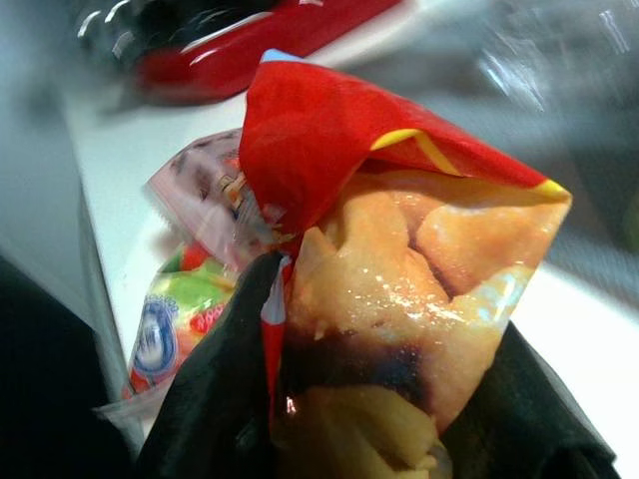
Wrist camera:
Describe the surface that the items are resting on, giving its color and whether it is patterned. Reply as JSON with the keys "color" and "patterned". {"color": "white", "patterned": false}
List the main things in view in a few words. Red and orange food packet, pink packet, green and red packet, shiny red and black object, dark gripper fingers
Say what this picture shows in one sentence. A dark gripper is holding a red packet with golden-brown food printed on it, above a white surface with other colorful packets and a blurry red and black object.
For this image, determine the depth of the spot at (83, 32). 28.1 cm
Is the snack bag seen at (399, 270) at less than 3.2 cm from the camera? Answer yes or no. no
